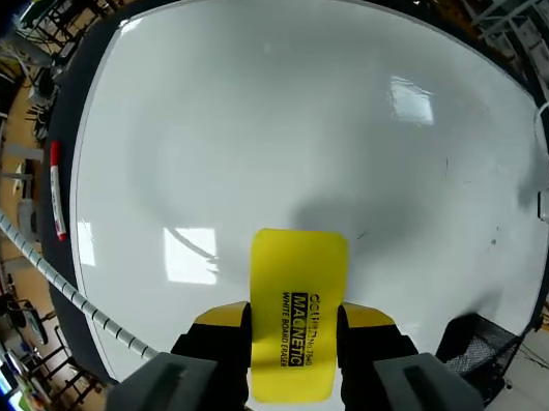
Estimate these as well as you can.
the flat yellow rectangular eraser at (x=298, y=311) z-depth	94 mm
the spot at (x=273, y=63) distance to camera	185 mm
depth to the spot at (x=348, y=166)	184 mm
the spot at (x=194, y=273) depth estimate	186 mm
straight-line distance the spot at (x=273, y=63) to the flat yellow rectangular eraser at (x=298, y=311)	213 mm
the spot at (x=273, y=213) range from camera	185 mm
